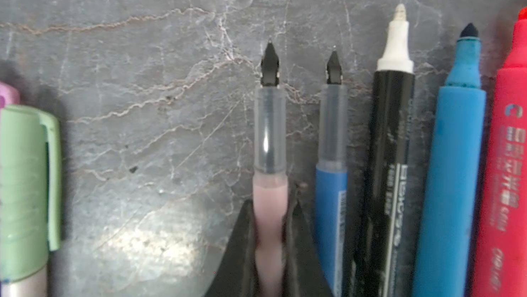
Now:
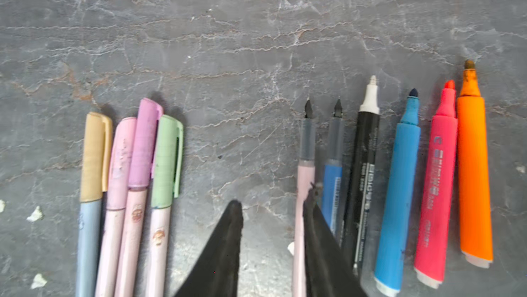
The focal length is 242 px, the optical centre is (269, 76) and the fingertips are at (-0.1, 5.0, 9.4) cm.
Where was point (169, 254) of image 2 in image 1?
out of view
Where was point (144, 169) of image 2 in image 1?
out of view
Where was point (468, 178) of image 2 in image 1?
out of view
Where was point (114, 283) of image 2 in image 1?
out of view
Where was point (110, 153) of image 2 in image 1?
out of view
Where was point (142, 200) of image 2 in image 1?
out of view
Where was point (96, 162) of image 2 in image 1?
out of view
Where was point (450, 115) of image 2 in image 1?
out of view
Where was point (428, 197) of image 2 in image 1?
[497, 210]
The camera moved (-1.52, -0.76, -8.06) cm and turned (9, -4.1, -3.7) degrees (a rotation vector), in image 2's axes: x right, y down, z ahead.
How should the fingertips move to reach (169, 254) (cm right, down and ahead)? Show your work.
Match in image 1: out of view, so can't triangulate
Depth by eye ≈ 16.5 cm
Right of the camera ≈ -6.9 cm
Down from the camera ≈ 11.4 cm
From the fingertips = (right, down, depth) − fingertips = (-6.9, 11.4, 16.5) − (-0.1, 5.0, 9.4) = (-6.8, 6.4, 7.1) cm
Between the fingers? no
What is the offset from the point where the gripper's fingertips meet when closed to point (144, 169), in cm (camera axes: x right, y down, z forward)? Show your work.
Match in image 1: out of view, so can't triangulate
Depth by eye ≈ 16.9 cm
Right of the camera ≈ -8.8 cm
Down from the camera ≈ 6.1 cm
From the fingertips = (right, down, depth) − fingertips = (-8.8, 6.1, 16.9) − (-0.1, 5.0, 9.4) = (-8.7, 1.1, 7.5) cm
Between the fingers? no
